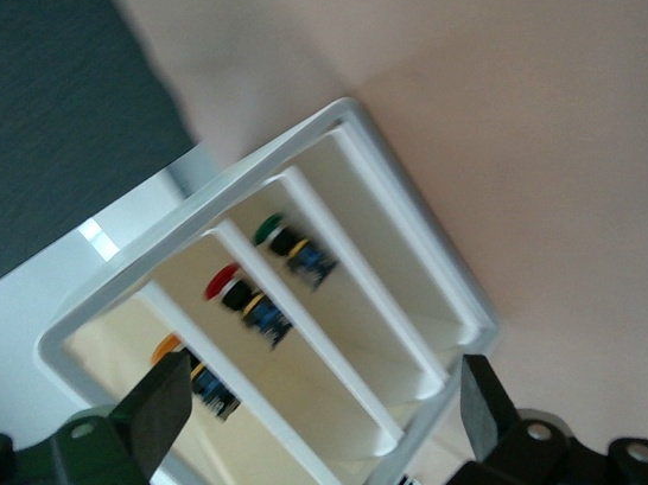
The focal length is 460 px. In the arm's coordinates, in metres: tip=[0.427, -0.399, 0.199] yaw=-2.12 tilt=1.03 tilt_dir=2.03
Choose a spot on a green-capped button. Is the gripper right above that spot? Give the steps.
Green-capped button: at (271, 229)
Spot straight below the gripper: (572, 97)
Gap right in the image: about -0.184 m
Gap up in the image: about -0.188 m
Image right, in the arm's axes = (cos(yaw), sin(yaw)) = (cos(-2.12), sin(-2.12)) = (-0.522, -0.853)
Image up, in the arm's axes = (-sin(yaw), cos(yaw)) = (0.853, -0.522)
Move = gap right * image right + gap up * image up = -0.184 * (-0.522, -0.853) + (-0.188) * (0.853, -0.522) = (-0.064, 0.255) m
Target = tip + move = (0.427, -0.399) + (-0.064, 0.255) = (0.363, -0.144) m
Length of the move = sqrt((-0.064)^2 + 0.255^2) = 0.263 m
Lined up (within 0.02 m)? 0.263 >= 0.02, so no
